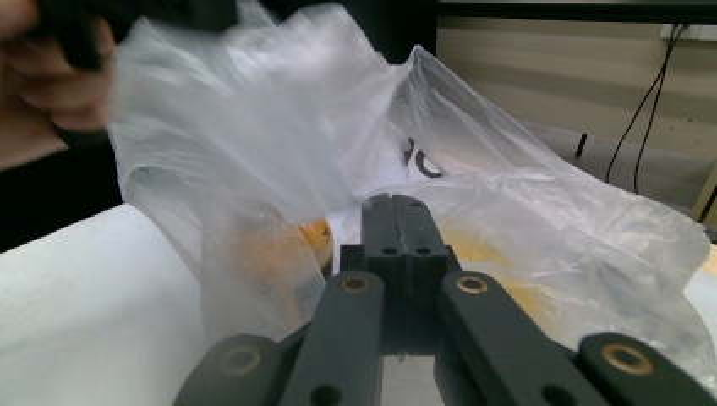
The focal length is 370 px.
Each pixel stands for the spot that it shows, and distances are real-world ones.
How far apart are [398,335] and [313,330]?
27 millimetres

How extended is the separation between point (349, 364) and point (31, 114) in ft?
0.79

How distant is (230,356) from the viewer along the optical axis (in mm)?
57

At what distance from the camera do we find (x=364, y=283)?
0.07 metres

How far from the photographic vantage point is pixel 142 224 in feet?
1.59

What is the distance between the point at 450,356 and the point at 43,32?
207 millimetres

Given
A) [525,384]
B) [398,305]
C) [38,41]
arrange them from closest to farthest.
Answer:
[525,384], [398,305], [38,41]

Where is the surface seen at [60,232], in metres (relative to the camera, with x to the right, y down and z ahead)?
(-0.400, 0.040, 0.490)

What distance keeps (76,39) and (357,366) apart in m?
0.19

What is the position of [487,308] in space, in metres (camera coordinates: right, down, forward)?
(0.022, 0.018, 0.063)

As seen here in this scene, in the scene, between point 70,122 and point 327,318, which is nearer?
point 327,318

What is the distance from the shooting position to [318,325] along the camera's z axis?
60 mm

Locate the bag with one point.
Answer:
(339, 159)

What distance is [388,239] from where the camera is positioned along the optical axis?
0.285 ft

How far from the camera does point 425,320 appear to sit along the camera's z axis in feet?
0.26

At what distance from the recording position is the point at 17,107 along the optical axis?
0.20 metres

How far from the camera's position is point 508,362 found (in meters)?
0.05

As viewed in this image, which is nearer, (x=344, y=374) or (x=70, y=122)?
(x=344, y=374)
